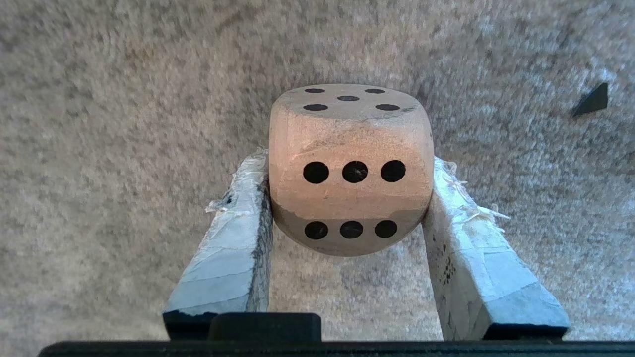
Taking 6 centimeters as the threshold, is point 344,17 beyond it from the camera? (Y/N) Y
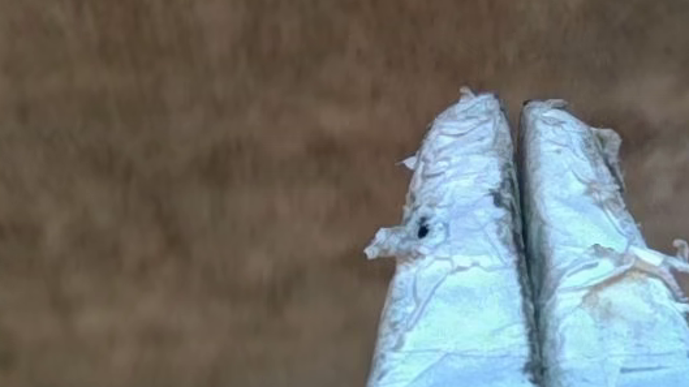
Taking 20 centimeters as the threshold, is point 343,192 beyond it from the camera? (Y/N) Y
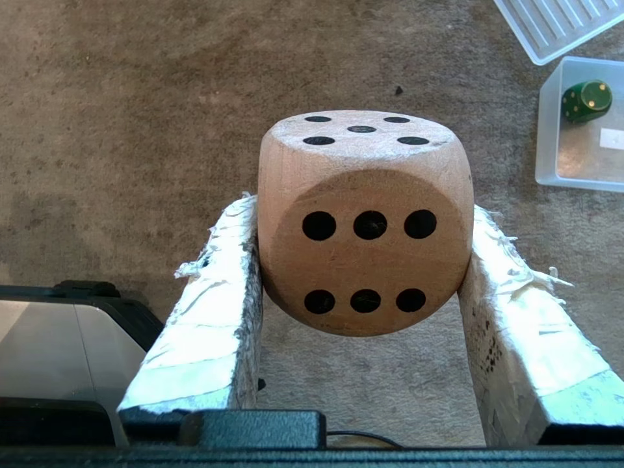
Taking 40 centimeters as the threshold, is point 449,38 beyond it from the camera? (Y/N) Y
